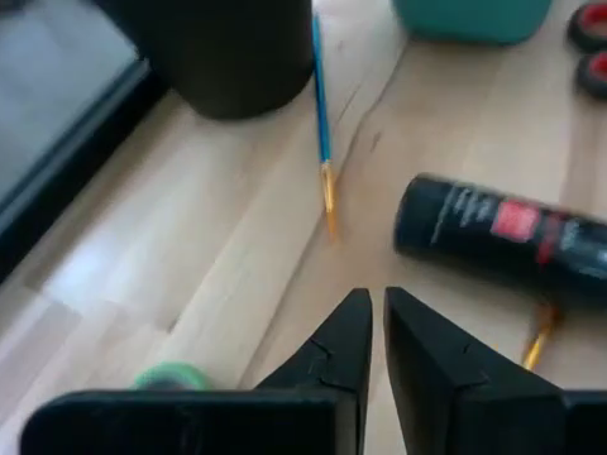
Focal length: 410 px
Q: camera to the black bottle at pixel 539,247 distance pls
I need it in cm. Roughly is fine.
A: about 13 cm
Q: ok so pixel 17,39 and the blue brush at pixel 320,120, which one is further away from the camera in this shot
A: pixel 17,39
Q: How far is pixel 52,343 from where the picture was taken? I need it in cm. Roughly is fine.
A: about 19 cm
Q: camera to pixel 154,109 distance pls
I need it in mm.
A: about 255 mm
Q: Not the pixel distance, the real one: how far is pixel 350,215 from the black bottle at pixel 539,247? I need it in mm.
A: about 81 mm
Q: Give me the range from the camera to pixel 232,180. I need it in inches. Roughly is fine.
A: about 8 in
